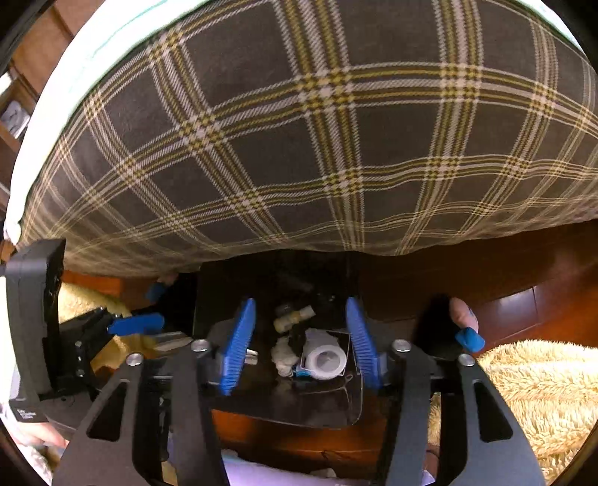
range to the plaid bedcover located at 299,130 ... 0.061 m
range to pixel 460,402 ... 0.048 m
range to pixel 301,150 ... 0.067 m
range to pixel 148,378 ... 0.063 m
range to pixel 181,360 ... 0.071 m
